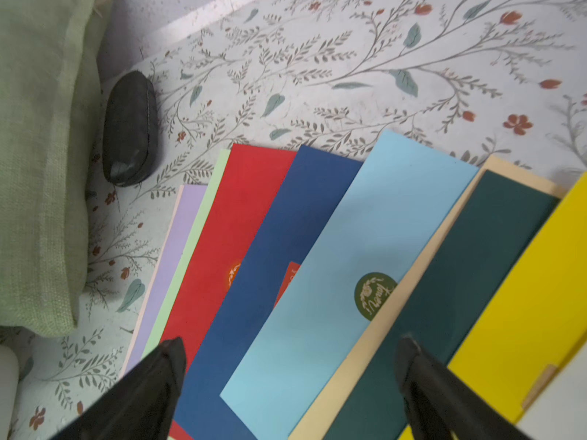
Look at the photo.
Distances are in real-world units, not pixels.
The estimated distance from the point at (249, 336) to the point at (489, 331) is 15.5 centimeters.
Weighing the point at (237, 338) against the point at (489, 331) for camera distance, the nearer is the point at (489, 331).
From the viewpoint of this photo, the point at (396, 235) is 18.2 centimeters away.
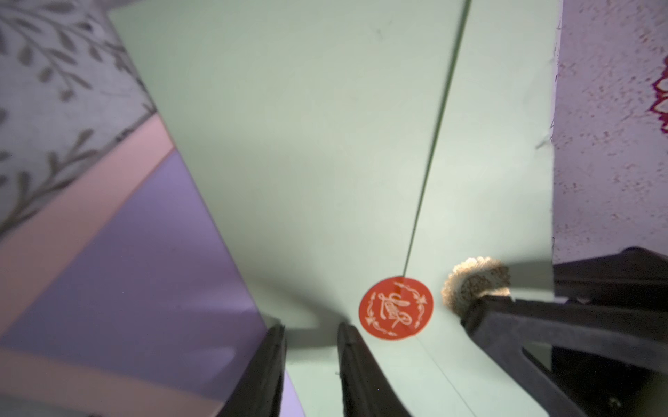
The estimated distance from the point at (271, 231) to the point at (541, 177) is 9.6 centimeters.
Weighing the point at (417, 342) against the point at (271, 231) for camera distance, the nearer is the point at (271, 231).
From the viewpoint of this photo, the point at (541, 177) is 8.2 centimeters away.
